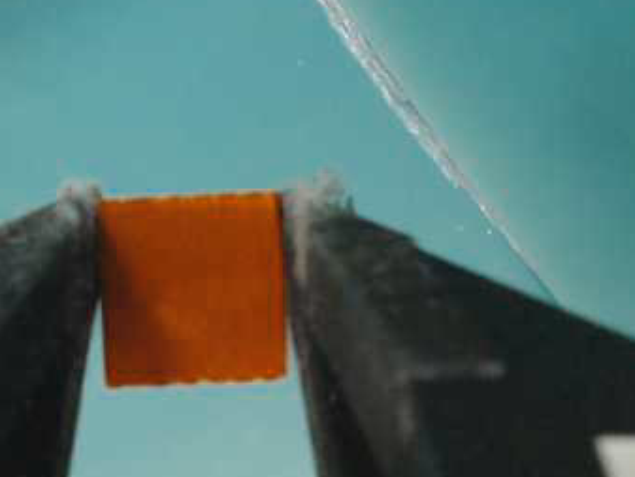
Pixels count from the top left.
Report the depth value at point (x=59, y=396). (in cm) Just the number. 12.8
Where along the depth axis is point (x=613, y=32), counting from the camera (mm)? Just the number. 342
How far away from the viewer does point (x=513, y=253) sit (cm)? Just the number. 34.7
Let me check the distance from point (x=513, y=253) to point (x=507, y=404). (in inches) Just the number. 10.3
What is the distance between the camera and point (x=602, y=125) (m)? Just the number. 0.342
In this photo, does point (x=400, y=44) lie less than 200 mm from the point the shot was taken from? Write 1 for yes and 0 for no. 0
